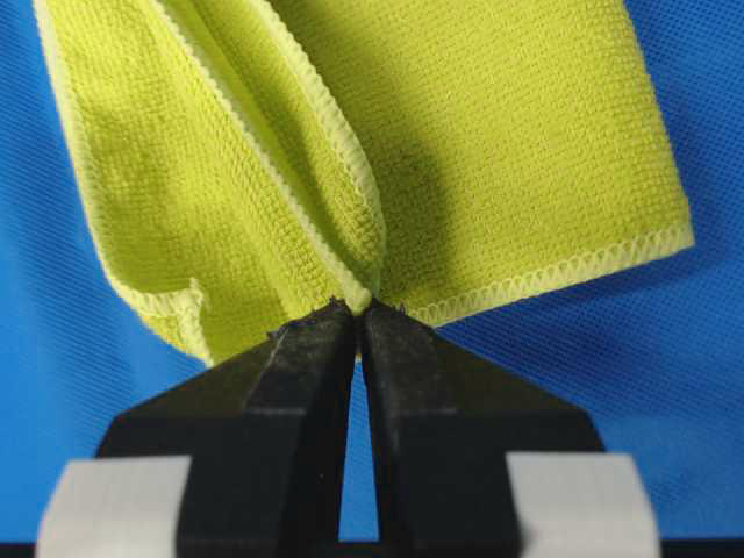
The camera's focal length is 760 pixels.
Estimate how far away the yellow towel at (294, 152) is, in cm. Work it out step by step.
Actual size: about 13.8 cm
Opposite edges: (80, 188), (652, 92)
Size in pixels = sqrt((652 - 80)^2 + (188 - 92)^2) = 580 px
Depth = focal length * actual size / size in pixels = 760 * 13.8 / 580 = 18.1 cm
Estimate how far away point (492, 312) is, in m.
0.197
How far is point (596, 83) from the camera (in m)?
0.176
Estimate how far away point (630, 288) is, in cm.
18.9
